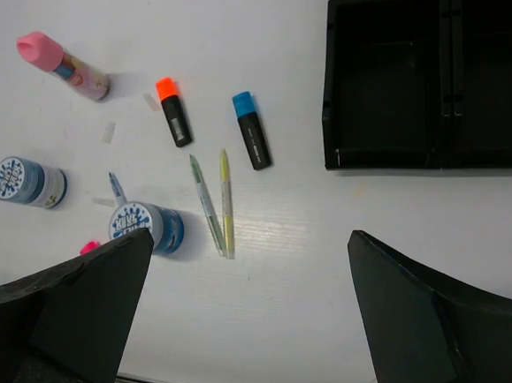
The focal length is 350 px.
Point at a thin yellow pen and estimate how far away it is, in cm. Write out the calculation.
Position in the image: (225, 171)
Endpoints: (224, 150), (229, 258)
Size in pixels = sqrt((229 - 224)^2 + (258 - 150)^2) = 108 px
Physical size ≈ 14.2 cm
Distance = focal length * physical size / size in pixels = 350 * 14.2 / 108 = 46.0 cm
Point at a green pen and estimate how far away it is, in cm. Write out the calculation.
Position in the image: (202, 187)
Endpoints: (190, 155), (224, 256)
Size in pixels = sqrt((224 - 190)^2 + (256 - 155)^2) = 107 px
Physical size ≈ 14.6 cm
Distance = focal length * physical size / size in pixels = 350 * 14.6 / 107 = 47.8 cm
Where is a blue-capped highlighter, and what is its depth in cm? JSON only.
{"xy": [248, 120], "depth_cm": 44.5}
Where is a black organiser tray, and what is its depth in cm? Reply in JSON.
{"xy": [441, 90], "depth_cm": 32.2}
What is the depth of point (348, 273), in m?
0.392
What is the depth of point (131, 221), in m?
0.405
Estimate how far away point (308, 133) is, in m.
0.435
